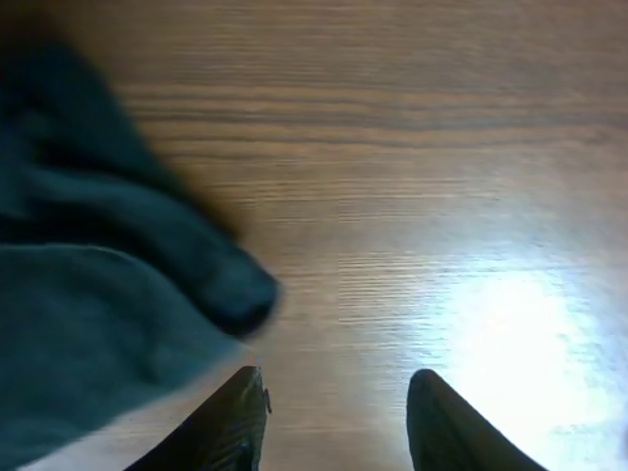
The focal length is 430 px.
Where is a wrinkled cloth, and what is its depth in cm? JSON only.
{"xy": [93, 292], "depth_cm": 23.7}
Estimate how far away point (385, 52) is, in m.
0.219
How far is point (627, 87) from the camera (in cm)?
23.2
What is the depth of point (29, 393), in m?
0.249
